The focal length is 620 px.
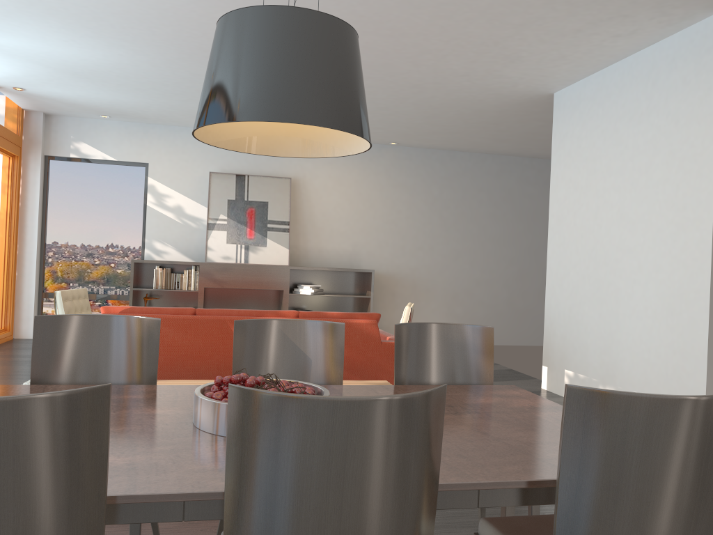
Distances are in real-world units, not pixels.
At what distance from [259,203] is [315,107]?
298 inches

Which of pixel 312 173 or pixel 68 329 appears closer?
pixel 68 329

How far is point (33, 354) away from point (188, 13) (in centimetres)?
340

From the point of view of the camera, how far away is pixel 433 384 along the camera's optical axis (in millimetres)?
2851

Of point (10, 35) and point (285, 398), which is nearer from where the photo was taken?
point (285, 398)

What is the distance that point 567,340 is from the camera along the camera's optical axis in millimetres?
6137

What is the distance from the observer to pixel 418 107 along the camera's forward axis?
7.43 meters

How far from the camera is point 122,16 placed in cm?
500

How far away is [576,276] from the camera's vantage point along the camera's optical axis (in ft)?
19.8

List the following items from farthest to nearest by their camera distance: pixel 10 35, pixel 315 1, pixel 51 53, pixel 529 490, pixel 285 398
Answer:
1. pixel 51 53
2. pixel 10 35
3. pixel 315 1
4. pixel 529 490
5. pixel 285 398

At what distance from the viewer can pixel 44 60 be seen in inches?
246

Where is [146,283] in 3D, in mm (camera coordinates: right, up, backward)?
(-3014, -312, -8864)

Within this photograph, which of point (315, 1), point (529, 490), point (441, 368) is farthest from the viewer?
point (315, 1)

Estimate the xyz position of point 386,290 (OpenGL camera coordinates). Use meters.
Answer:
(0.48, -0.46, -9.81)

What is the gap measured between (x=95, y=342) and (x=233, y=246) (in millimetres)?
6469

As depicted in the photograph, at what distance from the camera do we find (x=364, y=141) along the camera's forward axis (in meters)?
2.06

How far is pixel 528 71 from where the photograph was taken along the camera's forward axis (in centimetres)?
591

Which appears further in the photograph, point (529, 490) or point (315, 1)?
point (315, 1)

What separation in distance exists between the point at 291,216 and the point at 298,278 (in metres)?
0.95

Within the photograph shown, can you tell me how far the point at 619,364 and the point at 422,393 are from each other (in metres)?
4.64

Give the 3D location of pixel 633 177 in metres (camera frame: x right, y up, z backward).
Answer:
(2.36, 0.72, -5.25)

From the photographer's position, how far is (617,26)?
4.77 m

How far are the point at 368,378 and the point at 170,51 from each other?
356 cm
